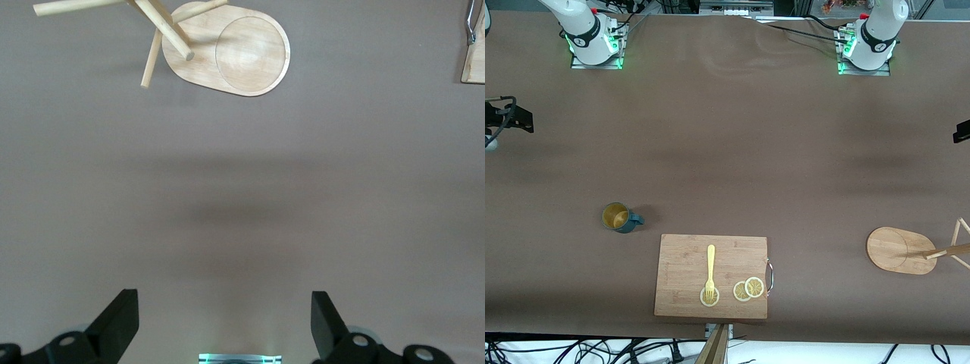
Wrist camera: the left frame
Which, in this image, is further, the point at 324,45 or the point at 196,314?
the point at 196,314

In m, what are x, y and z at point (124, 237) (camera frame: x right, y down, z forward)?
(-0.245, 0.105, 0.594)

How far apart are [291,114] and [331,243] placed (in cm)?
27.5

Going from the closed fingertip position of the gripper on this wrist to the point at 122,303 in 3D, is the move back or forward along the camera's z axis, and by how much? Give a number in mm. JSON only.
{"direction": "back", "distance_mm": 32}

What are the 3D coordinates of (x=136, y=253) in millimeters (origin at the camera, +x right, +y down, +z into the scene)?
(-225, 141, 606)

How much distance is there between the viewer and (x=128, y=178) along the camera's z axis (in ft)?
1.832

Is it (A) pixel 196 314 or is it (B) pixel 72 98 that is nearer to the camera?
(B) pixel 72 98

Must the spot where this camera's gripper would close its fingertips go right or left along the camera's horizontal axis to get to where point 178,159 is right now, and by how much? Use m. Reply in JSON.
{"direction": "left", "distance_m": 0.114}

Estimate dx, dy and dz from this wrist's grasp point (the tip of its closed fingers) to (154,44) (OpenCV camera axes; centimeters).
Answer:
(-11.2, -25.5, 23.5)

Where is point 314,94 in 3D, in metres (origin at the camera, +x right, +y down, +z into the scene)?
(0.123, -0.161, 0.518)

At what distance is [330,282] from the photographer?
632 millimetres

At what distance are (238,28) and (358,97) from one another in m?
0.238

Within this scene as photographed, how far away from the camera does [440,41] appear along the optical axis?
49.7 cm

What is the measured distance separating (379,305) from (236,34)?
0.631m

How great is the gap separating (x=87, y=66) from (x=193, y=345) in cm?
62.5

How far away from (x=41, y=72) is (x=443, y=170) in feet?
2.473

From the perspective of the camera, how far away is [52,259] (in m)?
0.606

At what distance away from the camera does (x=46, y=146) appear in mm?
538

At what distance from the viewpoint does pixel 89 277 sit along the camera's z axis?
0.621 m

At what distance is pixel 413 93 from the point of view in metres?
0.521

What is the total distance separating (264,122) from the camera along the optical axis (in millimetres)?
532

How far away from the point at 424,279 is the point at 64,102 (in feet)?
2.629

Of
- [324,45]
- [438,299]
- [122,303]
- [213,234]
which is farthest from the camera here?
[438,299]

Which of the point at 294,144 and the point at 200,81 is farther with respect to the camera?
the point at 294,144

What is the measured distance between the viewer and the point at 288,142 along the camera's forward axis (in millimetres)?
543

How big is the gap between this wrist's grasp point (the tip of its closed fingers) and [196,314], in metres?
0.549

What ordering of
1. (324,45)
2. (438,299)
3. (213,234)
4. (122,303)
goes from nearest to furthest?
1. (122,303)
2. (324,45)
3. (213,234)
4. (438,299)
